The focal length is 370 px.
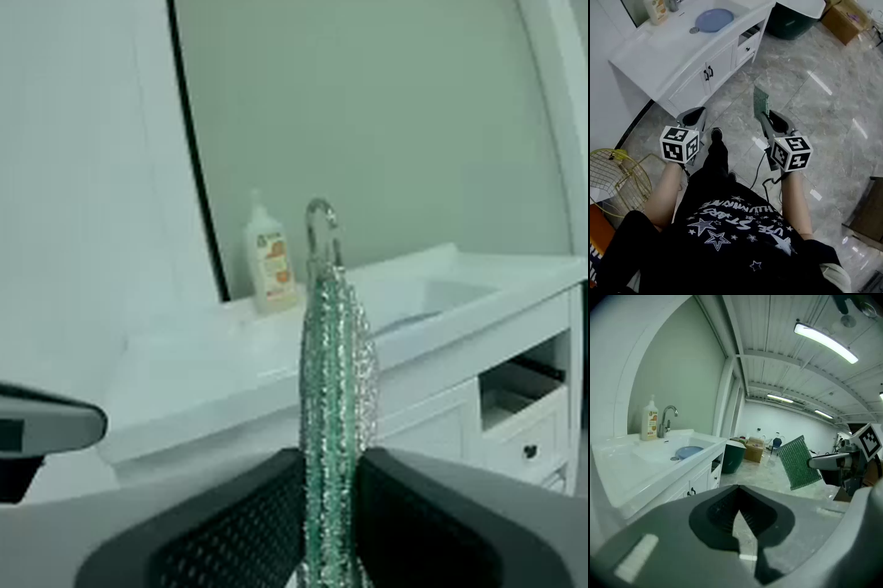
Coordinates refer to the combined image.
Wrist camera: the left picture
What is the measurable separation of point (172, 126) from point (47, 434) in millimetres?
876

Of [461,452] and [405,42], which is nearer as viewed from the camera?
[461,452]

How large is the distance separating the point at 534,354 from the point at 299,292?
61.9 cm

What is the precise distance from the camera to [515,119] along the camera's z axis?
1266 mm

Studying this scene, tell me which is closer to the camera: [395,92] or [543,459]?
[543,459]

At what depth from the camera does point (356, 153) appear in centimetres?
112.6

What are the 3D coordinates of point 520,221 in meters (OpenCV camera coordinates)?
(0.925, -0.295, 1.325)

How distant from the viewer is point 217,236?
1060mm

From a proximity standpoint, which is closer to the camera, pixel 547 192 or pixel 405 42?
pixel 405 42

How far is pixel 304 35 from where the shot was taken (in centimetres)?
103.7

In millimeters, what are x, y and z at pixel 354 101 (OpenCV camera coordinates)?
(184, -628, 1103)

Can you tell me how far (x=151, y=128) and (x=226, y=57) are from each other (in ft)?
1.178

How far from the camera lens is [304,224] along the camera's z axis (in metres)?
1.118

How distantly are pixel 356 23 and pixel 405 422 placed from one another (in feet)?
4.063

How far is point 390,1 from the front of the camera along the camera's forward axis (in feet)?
3.545

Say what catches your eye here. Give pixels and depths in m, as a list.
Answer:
- green scrubber [331, 461]: 0.101 m

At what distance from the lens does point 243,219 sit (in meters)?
1.076

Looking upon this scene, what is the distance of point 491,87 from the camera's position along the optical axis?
1221mm
